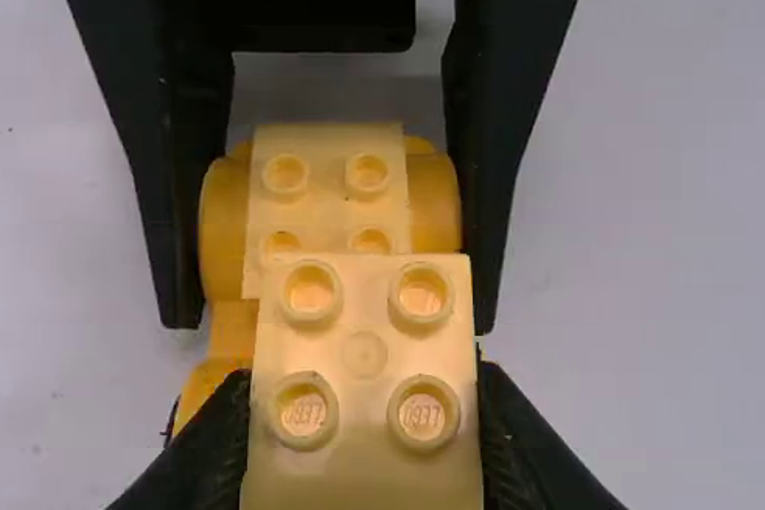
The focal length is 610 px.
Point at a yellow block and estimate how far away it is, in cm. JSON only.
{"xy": [364, 439], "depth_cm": 8.2}
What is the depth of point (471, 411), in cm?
8.4
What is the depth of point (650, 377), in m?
0.142
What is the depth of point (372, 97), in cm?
18.3
